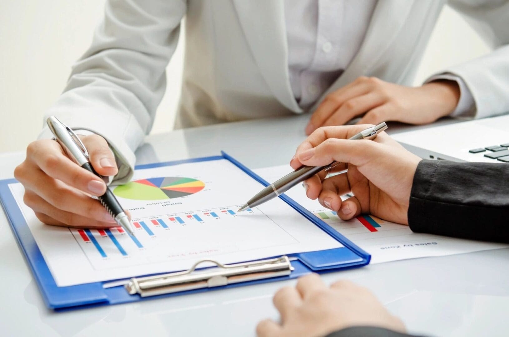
- the pen clip @ (76, 140) vs the clipboard metal clip @ (210, 277) closest: the clipboard metal clip
- 3D distance between the clipboard metal clip @ (210, 277) and the white paper @ (177, 236): 2.9 inches
- point (404, 260) distance to camera: 23.4 inches
- distance between the pen clip @ (76, 140) and the gray pen @ (304, 173): 7.4 inches
- lens-to-gray pen @ (304, 173) distance: 26.5 inches
- the white paper @ (177, 236) depth: 24.4 inches
